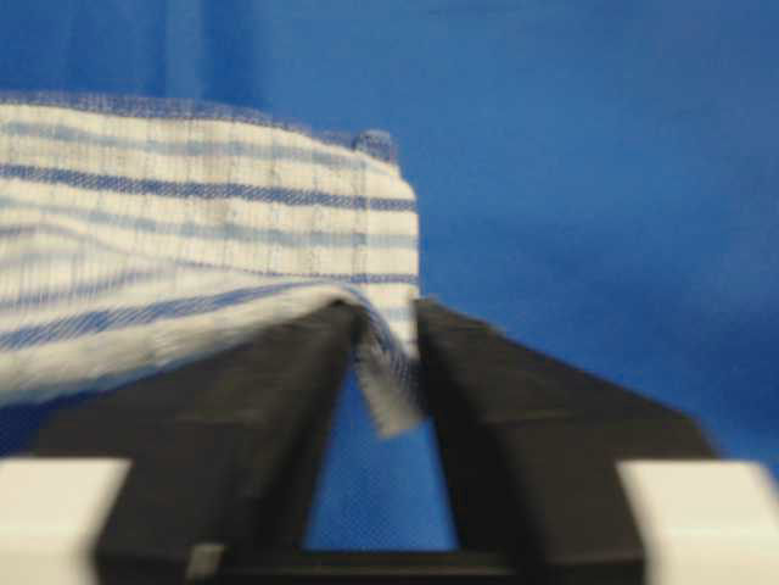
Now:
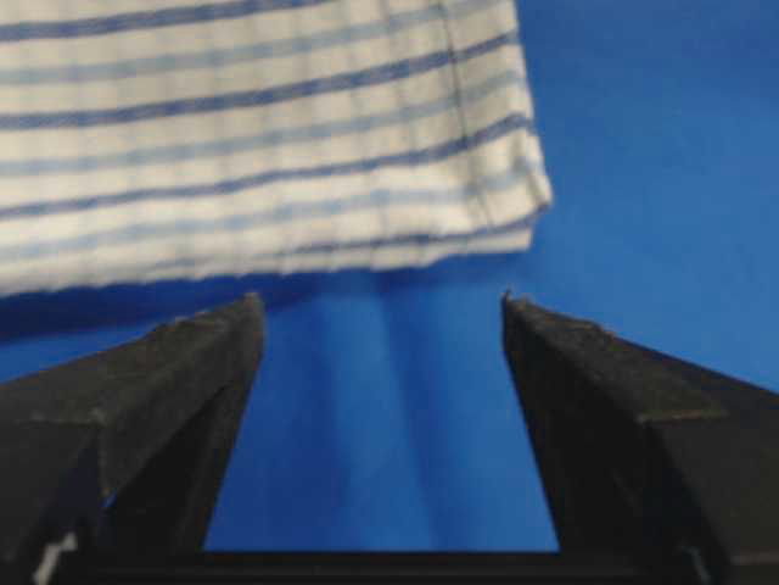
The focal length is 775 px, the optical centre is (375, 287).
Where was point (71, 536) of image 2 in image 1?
on the gripper
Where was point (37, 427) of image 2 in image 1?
on the gripper
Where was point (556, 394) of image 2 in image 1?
on the gripper
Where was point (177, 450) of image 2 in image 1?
on the gripper
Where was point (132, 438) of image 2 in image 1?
on the gripper
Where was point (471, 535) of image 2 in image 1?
out of view
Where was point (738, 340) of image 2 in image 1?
out of view
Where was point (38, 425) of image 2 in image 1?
on the gripper
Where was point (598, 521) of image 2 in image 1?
on the gripper
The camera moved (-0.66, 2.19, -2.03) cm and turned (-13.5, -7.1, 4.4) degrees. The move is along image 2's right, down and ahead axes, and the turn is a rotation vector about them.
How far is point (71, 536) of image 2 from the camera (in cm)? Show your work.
In image 1: it moves with the camera, so can't triangulate
Depth by eye: about 8.7 cm
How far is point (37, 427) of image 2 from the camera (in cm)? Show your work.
In image 1: it moves with the camera, so can't triangulate
Depth by eye: about 9.3 cm
